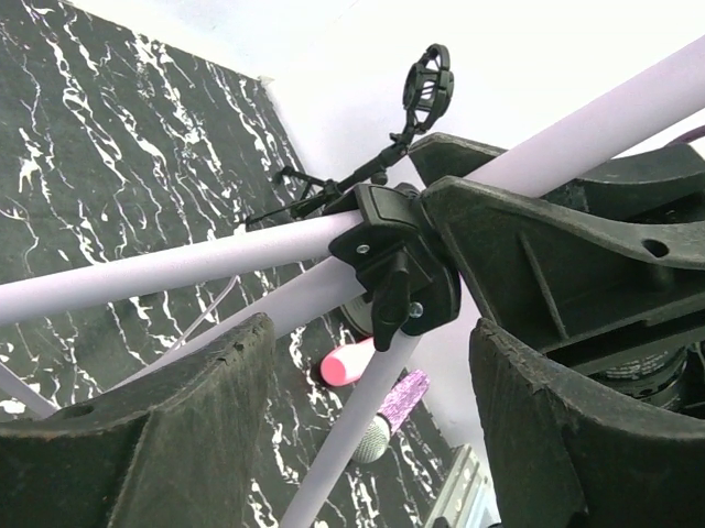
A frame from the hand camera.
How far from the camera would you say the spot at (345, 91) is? Around 813mm
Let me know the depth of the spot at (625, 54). Around 631mm
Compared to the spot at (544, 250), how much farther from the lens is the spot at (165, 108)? Around 414mm
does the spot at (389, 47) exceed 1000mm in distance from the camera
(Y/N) N
